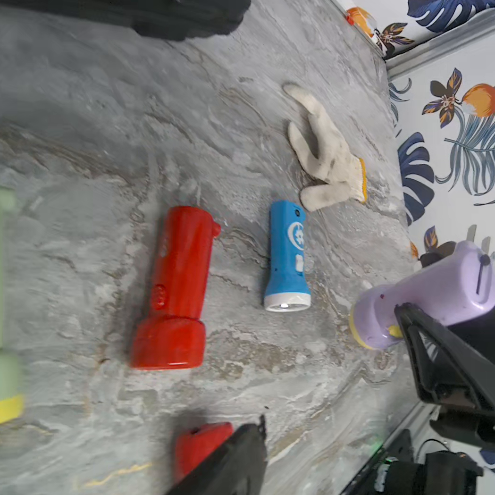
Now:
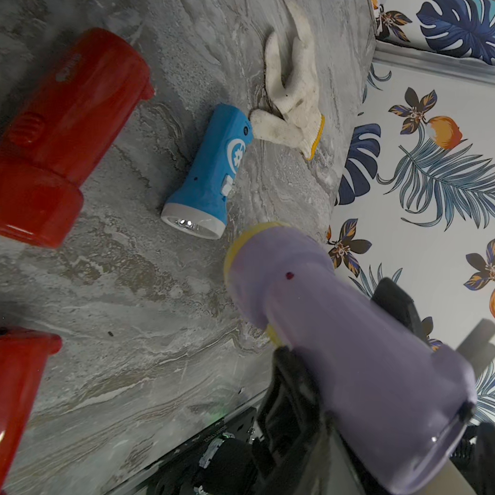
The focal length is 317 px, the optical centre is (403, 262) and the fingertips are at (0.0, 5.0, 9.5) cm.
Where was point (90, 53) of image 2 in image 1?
[173, 227]
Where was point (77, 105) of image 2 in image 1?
[177, 266]
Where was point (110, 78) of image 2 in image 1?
[188, 236]
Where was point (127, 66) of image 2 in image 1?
[196, 222]
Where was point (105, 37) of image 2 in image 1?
[178, 211]
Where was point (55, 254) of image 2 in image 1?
[210, 366]
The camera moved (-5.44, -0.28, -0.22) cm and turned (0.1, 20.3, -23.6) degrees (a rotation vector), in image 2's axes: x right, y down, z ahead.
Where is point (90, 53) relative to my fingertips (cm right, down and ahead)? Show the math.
In image 1: (173, 227)
Lens distortion: small
Without the rotation = (173, 227) rotated by (-0.1, -20.3, 23.6) degrees = (-10, 56)
Parallax in x = -10 - 90 = -100 px
Pixels from centre = -10 - 403 = -413 px
Depth = (focal length * move right - pixels from centre * move ahead) / parallax = (317 * (-5.44) - (-413) * (-0.22)) / (-100) = (-1724.48 - 90.86) / (-100) = -1815.34 / (-100) = 18.2 cm
Right of the camera ≈ -18.1 cm
Down from the camera ≈ -11.3 cm
Offset = (right, down, depth) - fingertips = (-18.1, -11.3, 18.2) - (0.0, 5.0, 9.5) = (-18.1, -16.3, 8.7) cm
Would closing now pinch that exact spot? no
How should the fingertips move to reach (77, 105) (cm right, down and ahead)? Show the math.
In image 1: (177, 266)
Lens distortion: small
Without the rotation = (177, 266) rotated by (-0.1, -20.3, 23.6) degrees = (-30, 109)
Parallax in x = -30 - 77 = -107 px
Pixels from centre = -30 - 403 = -433 px
Depth = (focal length * move right - pixels from centre * move ahead) / parallax = (317 * (-5.44) - (-433) * (-0.22)) / (-107) = (-1724.48 - 95.26) / (-107) = -1819.74 / (-107) = 17.0 cm
Right of the camera ≈ -17.6 cm
Down from the camera ≈ -7.9 cm
Offset = (right, down, depth) - fingertips = (-17.6, -7.9, 17.0) - (0.0, 5.0, 9.5) = (-17.6, -12.9, 7.5) cm
Would closing now pinch that exact spot? no
